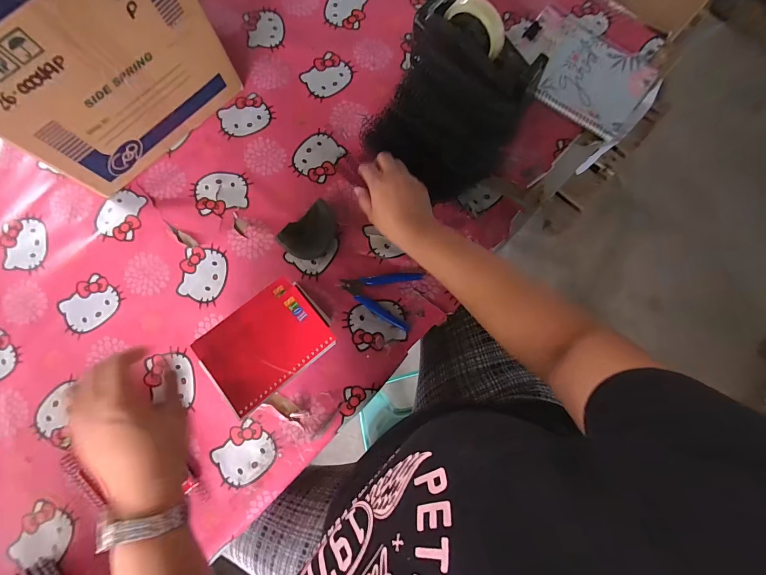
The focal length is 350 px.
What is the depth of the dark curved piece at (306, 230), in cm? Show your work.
Opposite edges: (285, 251), (334, 212)
Actual span parallel to the image plane ≈ 9.2 cm
Span in the image = √((334 - 285)² + (251 - 212)²) = 63 px
Depth = focal length × actual span / span in the image = 350 × 9.2 / 63 = 51.1 cm
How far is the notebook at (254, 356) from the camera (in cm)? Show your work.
Opposite edges: (214, 383), (316, 306)
Actual span parallel to the image plane ≈ 14.5 cm
Span in the image = √((316 - 214)² + (383 - 306)²) = 128 px
Depth = focal length × actual span / span in the image = 350 × 14.5 / 128 = 39.6 cm
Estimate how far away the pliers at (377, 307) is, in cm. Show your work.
Opposite edges: (342, 279), (420, 279)
Actual span parallel to the image plane ≈ 11.5 cm
Span in the image = 420 - 342 = 78 px
Depth = focal length × actual span / span in the image = 350 × 11.5 / 78 = 51.6 cm
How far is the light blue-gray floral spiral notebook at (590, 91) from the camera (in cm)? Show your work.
Opposite edges: (551, 54), (638, 108)
Actual span parallel to the image plane ≈ 16.9 cm
Span in the image = √((638 - 551)² + (108 - 54)²) = 102 px
Depth = focal length × actual span / span in the image = 350 × 16.9 / 102 = 58.0 cm
